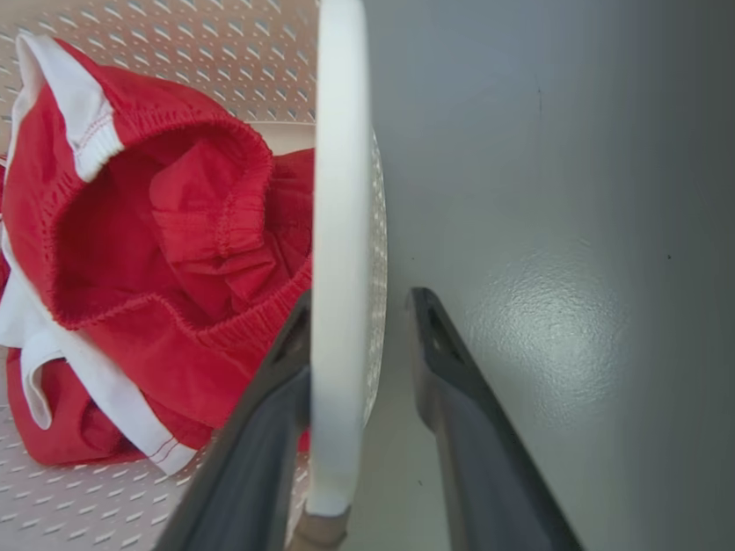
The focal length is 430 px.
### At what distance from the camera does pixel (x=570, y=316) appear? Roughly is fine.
9 inches

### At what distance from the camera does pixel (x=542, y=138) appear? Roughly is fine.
9 inches

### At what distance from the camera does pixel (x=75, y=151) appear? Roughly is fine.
6 inches

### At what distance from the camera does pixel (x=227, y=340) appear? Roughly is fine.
7 inches

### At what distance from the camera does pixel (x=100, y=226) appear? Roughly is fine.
7 inches

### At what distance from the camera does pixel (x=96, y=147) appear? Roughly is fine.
6 inches

